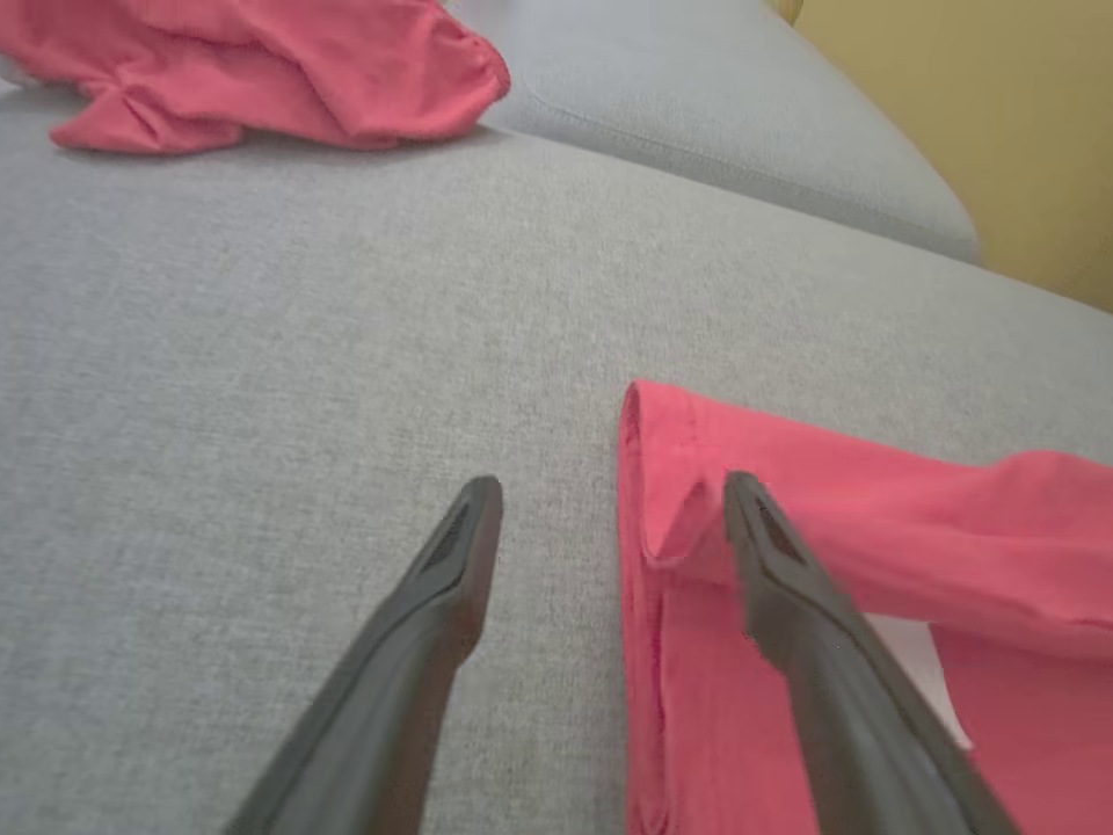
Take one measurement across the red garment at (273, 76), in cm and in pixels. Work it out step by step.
True size ~ 22.0 cm
Edges: (35, 76), (508, 76)
Size in pixels = 508 - 35 = 473 px
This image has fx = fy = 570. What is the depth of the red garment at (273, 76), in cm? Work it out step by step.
Depth = focal length * true size / size in pixels = 570 * 22.0 / 473 = 26.5 cm
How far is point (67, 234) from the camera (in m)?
0.18
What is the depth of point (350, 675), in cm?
6.5
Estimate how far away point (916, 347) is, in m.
0.27
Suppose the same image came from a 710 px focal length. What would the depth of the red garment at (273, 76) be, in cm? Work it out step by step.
Depth = focal length * true size / size in pixels = 710 * 22.0 / 473 = 33.0 cm
